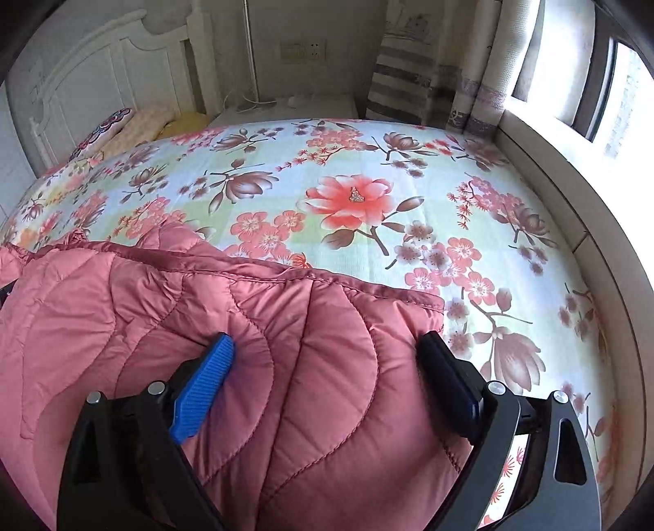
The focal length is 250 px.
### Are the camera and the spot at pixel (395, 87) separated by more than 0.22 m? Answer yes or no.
yes

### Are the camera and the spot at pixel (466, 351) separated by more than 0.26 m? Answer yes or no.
no

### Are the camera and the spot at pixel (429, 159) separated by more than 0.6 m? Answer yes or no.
no

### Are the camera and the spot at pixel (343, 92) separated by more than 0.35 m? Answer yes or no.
yes

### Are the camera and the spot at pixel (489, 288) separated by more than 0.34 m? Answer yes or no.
no

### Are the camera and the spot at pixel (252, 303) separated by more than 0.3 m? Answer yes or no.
no

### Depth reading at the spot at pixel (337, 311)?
0.121 m

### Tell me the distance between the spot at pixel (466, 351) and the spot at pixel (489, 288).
0.055 m

